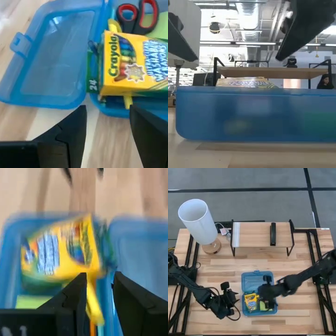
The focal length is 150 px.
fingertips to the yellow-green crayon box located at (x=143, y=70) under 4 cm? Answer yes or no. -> no
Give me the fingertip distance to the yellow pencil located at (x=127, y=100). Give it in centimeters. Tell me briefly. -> The distance from the fingertips to the yellow pencil located at (x=127, y=100) is 7.6 cm.
